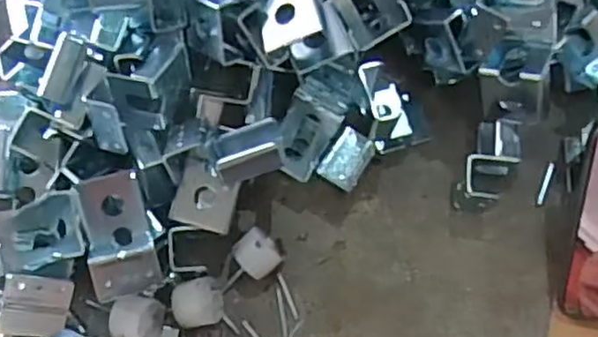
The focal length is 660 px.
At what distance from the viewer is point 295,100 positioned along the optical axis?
0.54 meters

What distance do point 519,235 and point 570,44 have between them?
164 millimetres

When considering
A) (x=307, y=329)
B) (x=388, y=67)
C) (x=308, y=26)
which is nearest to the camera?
(x=308, y=26)

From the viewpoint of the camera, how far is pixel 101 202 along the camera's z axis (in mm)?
478

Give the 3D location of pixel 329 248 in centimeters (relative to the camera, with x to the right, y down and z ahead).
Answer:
(2.4, 6.3, 52.7)

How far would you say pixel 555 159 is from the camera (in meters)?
0.56

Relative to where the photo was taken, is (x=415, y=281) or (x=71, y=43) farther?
(x=415, y=281)

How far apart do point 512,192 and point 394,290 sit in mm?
128

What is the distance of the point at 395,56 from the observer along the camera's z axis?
0.57 meters

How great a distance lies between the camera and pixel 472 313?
0.52 metres

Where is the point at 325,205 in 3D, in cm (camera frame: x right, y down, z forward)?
(2.1, 3.0, 53.8)

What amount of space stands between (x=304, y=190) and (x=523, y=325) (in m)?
0.20

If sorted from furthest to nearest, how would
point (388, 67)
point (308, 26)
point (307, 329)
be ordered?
point (388, 67) → point (307, 329) → point (308, 26)

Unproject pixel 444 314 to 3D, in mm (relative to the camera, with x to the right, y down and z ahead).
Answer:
(112, 113, 517)

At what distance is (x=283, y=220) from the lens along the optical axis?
1.749 ft

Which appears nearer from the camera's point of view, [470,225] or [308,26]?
[308,26]

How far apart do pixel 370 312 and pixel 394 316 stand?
1.9 cm

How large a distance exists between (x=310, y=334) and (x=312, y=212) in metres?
0.10

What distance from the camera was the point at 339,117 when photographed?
53.5cm

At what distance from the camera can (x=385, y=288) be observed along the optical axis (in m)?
0.52

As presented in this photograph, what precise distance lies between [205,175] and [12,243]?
14.4cm

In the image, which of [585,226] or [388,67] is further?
[388,67]

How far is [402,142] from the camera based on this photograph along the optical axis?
0.55m
